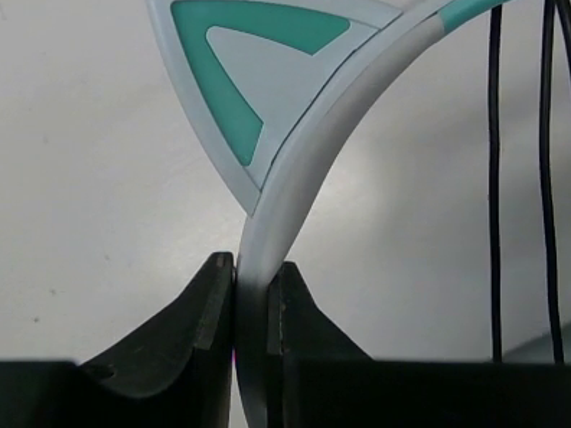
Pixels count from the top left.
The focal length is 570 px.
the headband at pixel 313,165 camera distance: 11.9 cm
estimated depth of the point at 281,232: 12.4 cm
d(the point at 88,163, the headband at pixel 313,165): 31.2 cm
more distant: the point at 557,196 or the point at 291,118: the point at 557,196
